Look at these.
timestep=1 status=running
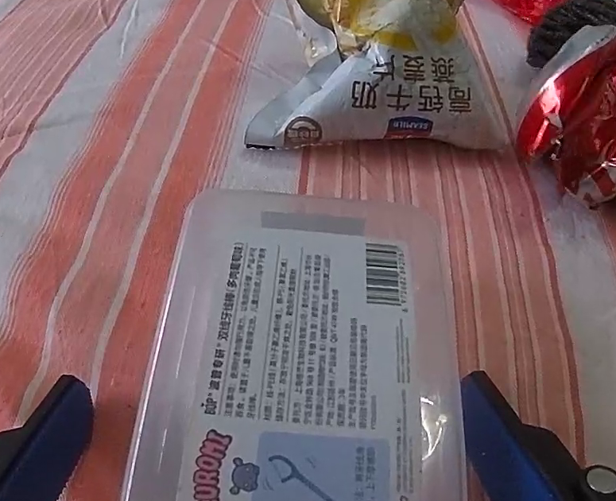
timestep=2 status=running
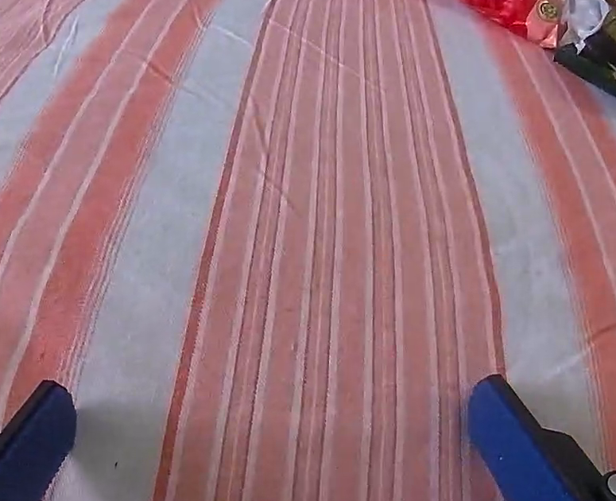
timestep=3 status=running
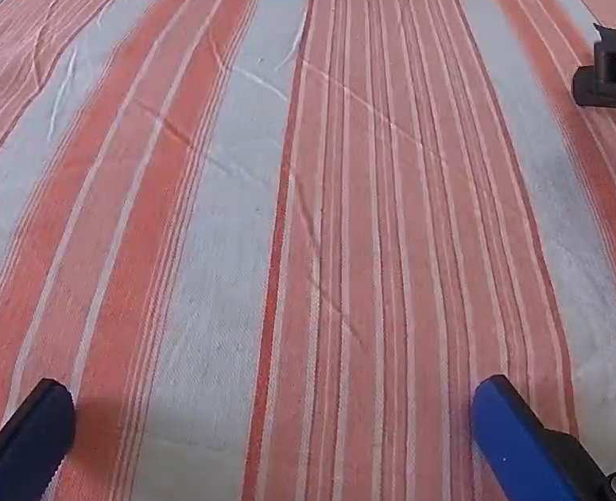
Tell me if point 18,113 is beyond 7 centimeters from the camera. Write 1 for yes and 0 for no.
1

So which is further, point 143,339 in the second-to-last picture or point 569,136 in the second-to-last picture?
point 569,136 in the second-to-last picture

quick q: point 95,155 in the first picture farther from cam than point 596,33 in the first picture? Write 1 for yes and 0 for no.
1

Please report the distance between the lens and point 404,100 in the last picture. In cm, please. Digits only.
17.9

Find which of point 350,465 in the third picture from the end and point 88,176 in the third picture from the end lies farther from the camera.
point 88,176 in the third picture from the end

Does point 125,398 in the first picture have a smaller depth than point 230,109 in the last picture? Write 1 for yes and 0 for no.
1

